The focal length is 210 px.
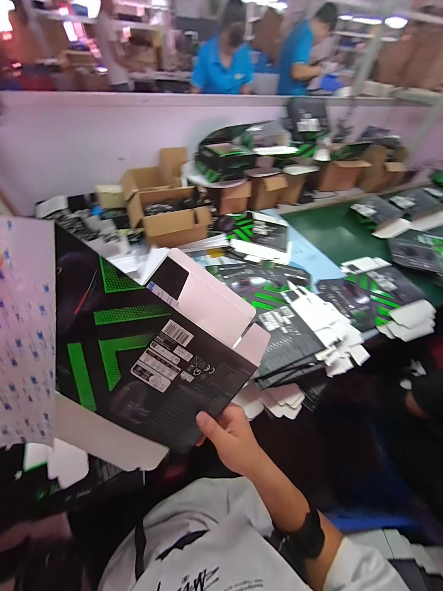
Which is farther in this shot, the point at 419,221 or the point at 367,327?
the point at 419,221

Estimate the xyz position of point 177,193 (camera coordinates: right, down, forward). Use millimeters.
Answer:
(-164, -381, 785)

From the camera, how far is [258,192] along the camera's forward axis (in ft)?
3.27

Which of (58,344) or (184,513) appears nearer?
(58,344)

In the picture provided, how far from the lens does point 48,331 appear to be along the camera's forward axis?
263 mm

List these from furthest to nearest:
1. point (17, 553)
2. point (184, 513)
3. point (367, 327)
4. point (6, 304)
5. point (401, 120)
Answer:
1. point (401, 120)
2. point (17, 553)
3. point (367, 327)
4. point (184, 513)
5. point (6, 304)

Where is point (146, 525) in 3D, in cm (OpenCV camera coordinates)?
(-16.0, 48.8, 44.9)

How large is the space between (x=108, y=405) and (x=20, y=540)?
1.02 metres

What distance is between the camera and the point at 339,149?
1.14 meters

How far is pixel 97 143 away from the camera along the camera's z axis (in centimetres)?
87.1

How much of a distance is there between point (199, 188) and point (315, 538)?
941 mm

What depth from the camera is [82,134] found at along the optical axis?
825mm

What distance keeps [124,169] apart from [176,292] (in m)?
0.99

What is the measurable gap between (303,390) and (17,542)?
1.15 m

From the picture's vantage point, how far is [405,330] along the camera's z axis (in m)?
0.69

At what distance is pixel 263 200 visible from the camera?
1039mm

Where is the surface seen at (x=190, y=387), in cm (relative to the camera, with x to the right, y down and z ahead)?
(-4.4, 13.3, 30.3)

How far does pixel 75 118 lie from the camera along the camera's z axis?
2.565 feet

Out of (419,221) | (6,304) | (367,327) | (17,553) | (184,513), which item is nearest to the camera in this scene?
(6,304)

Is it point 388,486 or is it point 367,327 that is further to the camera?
point 388,486

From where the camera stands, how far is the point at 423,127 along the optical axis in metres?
1.20

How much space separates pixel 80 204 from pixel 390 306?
1.27m

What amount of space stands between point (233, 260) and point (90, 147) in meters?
0.76
